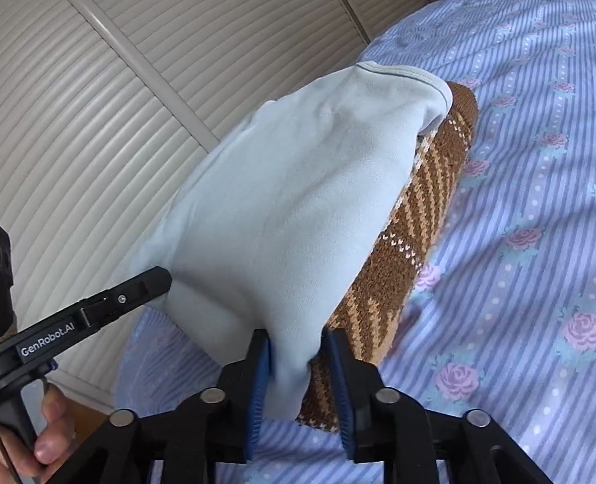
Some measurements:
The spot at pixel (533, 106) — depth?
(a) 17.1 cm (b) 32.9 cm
(a) 17.1 cm
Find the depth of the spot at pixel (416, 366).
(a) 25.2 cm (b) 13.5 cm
(b) 13.5 cm
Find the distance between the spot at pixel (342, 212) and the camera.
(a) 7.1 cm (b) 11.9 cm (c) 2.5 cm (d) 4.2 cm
(b) 11.9 cm
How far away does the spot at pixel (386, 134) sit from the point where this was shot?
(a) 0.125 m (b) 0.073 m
(a) 0.125 m
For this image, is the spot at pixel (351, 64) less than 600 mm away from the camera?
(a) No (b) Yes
(a) No
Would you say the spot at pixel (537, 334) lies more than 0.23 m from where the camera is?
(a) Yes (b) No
(b) No
